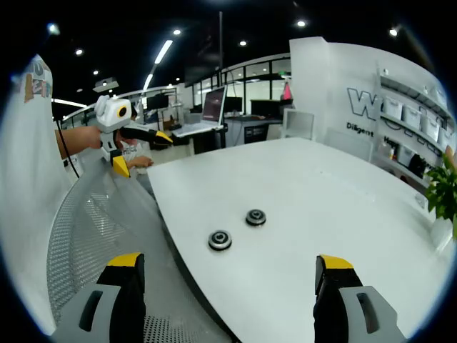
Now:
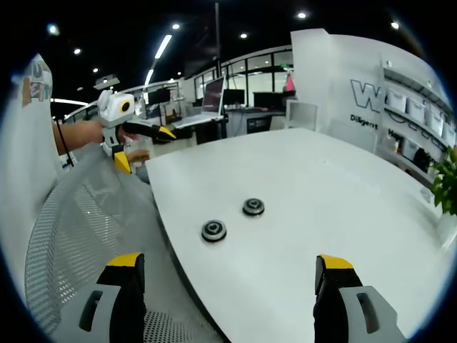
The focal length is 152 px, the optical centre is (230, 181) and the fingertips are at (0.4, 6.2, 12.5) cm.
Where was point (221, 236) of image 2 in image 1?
[227, 245]
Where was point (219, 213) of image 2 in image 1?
[223, 223]
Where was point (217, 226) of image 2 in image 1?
[223, 235]
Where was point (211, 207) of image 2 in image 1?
[214, 217]
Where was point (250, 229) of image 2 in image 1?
[254, 239]
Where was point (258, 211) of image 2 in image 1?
[260, 222]
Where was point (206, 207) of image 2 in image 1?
[210, 217]
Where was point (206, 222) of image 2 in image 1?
[212, 232]
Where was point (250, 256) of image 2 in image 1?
[255, 264]
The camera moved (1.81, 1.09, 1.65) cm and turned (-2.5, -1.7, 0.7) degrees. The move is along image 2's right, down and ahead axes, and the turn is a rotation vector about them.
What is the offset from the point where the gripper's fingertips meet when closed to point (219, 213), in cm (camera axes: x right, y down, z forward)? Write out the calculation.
Match in image 1: (223, 223)
Lens distortion: small
Corrected for the turn = (223, 223) rotated by (2.5, 1.7, -0.7) degrees = (228, 216)
Parallax in x = 228 - 219 = 9 px, too small to triangulate
Depth ≈ 30.3 cm
Right of the camera = (x - centre x) * depth / focal length = (219 - 230) * 30.3 / 152 = -2.2 cm
Down from the camera = (y - centre y) * depth / focal length = (213 - 181) * 30.3 / 152 = 6.4 cm
Offset = (right, down, depth) - fingertips = (-2.2, 6.4, 30.3) - (0.4, 6.2, 12.5) = (-2.6, 0.2, 17.8) cm
Between the fingers? no
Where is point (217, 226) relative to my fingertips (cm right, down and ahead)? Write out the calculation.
Match in image 1: (223, 235)
Lens distortion: small
Corrected for the turn = (223, 235) rotated by (2.5, 1.7, -0.7) degrees = (228, 228)
Parallax in x = 228 - 217 = 11 px
Pixels from centre = 228 - 230 = -2 px
Depth = (focal length * move right - pixels from centre * move ahead) / parallax = (152 * 1.81 - (-2) * 1.65) / 11 = (275.12 - (-3.3)) / 11 = 278.42 / 11 = 25.3 cm
Right of the camera ≈ -2.2 cm
Down from the camera ≈ 7.7 cm
Offset = (right, down, depth) - fingertips = (-2.2, 7.7, 25.3) - (0.4, 6.2, 12.5) = (-2.6, 1.5, 12.8) cm
Between the fingers? no
